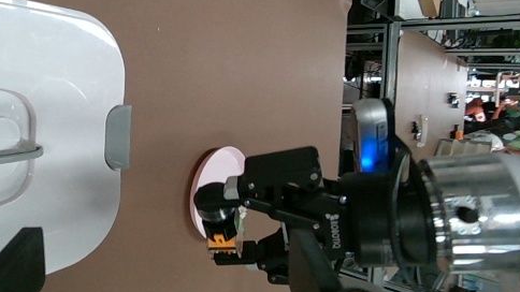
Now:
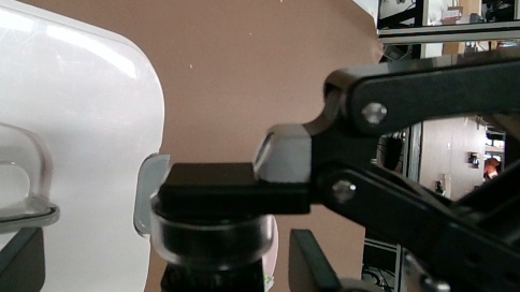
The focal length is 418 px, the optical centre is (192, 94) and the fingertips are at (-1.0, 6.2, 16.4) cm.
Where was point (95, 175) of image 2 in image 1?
[70, 123]
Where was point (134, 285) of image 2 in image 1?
[109, 206]
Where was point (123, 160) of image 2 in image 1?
[92, 111]
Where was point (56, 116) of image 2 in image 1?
[35, 80]
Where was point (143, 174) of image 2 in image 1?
[110, 121]
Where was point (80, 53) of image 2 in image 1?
[50, 30]
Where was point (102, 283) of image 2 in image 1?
[83, 205]
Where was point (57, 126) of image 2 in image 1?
[37, 87]
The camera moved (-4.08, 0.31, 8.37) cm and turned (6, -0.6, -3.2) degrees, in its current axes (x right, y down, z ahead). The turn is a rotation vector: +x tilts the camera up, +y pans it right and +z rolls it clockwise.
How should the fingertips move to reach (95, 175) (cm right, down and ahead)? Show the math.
Match in image 1: (70, 123)
Lens distortion: small
Without the rotation = (70, 123) rotated by (-6, 0.6, 3.2) degrees = (71, 160)
Disparity in x = 71 − 95 = -24 px
Pixels from centre = 71 − 192 = -121 px
Depth = (focal length × move right − pixels from centre × move ahead) ÷ disparity = (418 × (-4.08) − (-121) × 8.37) ÷ (-24) = (-1705.44 − (-1012.77)) ÷ (-24) = -692.67 ÷ (-24) = 28.9 cm
Right of the camera = (x − centre x) × depth ÷ focal length = (95 − 192) × 28.9 ÷ 418 = -6.7 cm
Down from the camera = (y − centre y) × depth ÷ focal length = (175 − 94) × 28.9 ÷ 418 = 5.6 cm
From the fingertips = (right, down, depth) − fingertips = (-6.7, 5.6, 28.9) − (-1.0, 6.2, 16.4) = (-5.7, -0.6, 12.5) cm
If I closed now, would that point be between the fingertips? no
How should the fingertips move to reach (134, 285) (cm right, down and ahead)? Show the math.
Match in image 1: (109, 206)
Lens distortion: small
Without the rotation = (109, 206) rotated by (-6, 0.6, 3.2) degrees = (103, 249)
Disparity in y = 249 − 285 = -36 px
Pixels from centre = 249 − 94 = 155 px
Depth = (focal length × move down − pixels from centre × move ahead) ÷ disparity = (418 × 0.31 − 155 × 8.37) ÷ (-36) = (129.58 − 1297.35) ÷ (-36) = -1167.77 ÷ (-36) = 32.4 cm
Right of the camera = (x − centre x) × depth ÷ focal length = (134 − 192) × 32.4 ÷ 418 = -4.5 cm
Down from the camera = (y − centre y) × depth ÷ focal length = (285 − 94) × 32.4 ÷ 418 = 14.8 cm
From the fingertips = (right, down, depth) − fingertips = (-4.5, 14.8, 32.4) − (-1.0, 6.2, 16.4) = (-3.5, 8.6, 16.0) cm
If I closed now, would that point be between the fingertips? no
